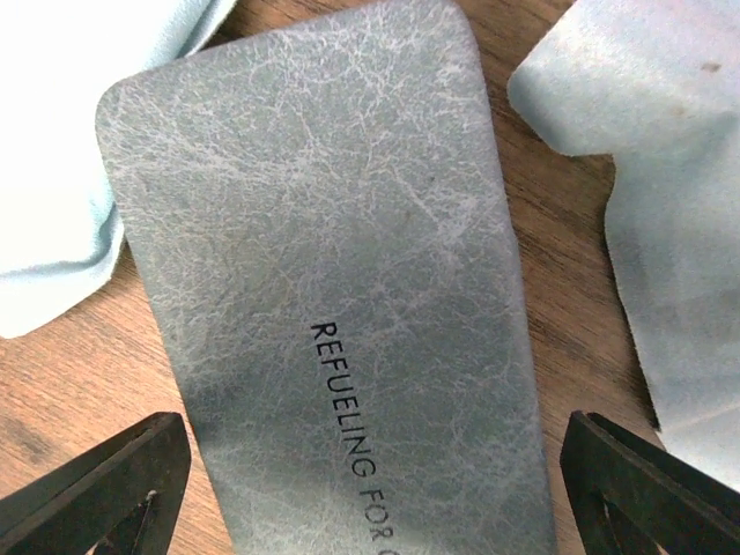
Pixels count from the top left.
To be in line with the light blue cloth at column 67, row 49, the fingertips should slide seven centimetres left.
